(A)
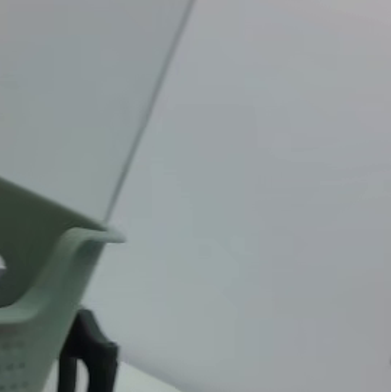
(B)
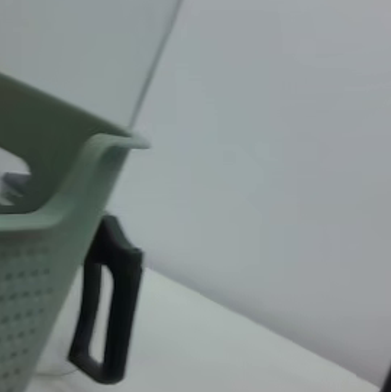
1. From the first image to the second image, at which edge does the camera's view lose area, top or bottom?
Top
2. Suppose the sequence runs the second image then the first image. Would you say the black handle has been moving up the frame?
No
